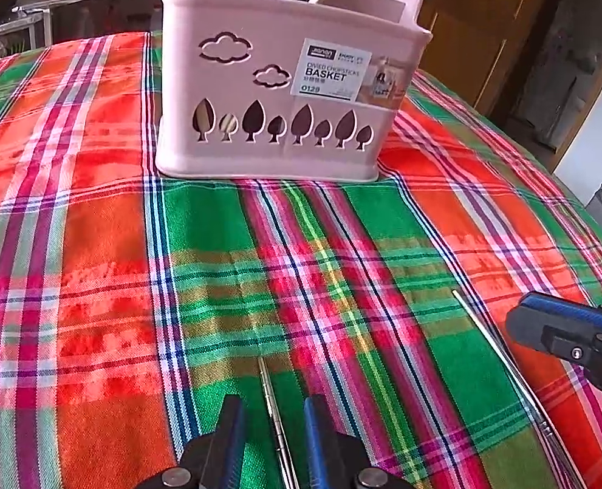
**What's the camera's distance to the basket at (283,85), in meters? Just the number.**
0.190

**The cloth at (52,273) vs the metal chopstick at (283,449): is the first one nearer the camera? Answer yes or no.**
no

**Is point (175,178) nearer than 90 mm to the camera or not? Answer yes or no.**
no

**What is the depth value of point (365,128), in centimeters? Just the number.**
22.3

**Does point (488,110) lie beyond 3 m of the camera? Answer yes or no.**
no

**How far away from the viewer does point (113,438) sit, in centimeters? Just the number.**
10.2

